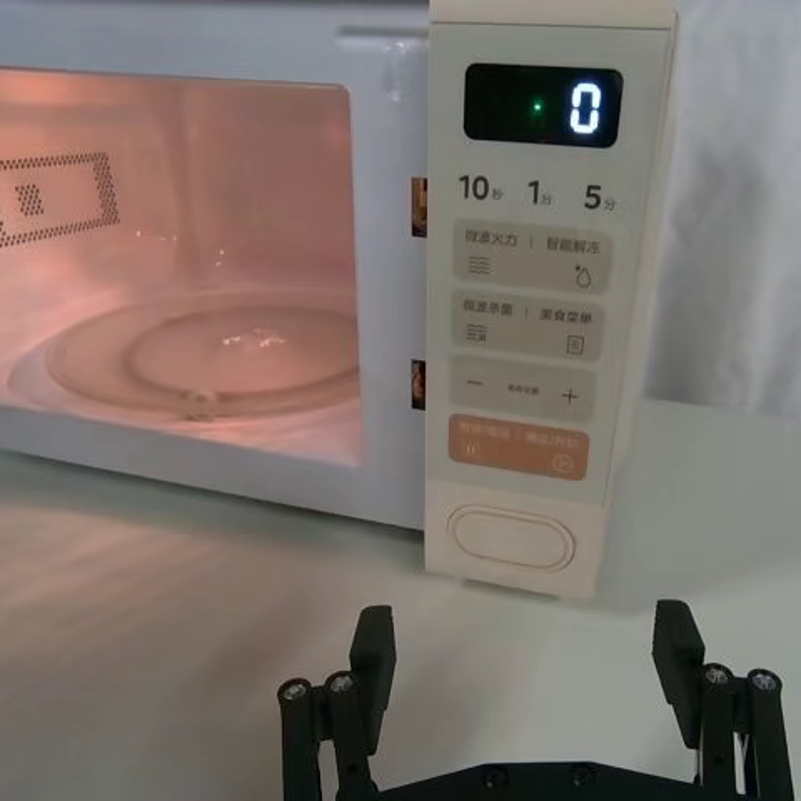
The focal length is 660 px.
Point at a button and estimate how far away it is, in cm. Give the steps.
Position in the image: (518, 538)
Endpoints: (448, 526), (575, 548)
Apparent size = sqrt((575 - 448)**2 + (548 - 526)**2) = 129 px
Physical size ~ 5.7 cm
Depth = focal length * physical size / apparent size = 660 * 5.7 / 129 = 29.2 cm
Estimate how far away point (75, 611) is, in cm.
29.2
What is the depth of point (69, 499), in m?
0.366
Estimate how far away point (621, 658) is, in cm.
28.8
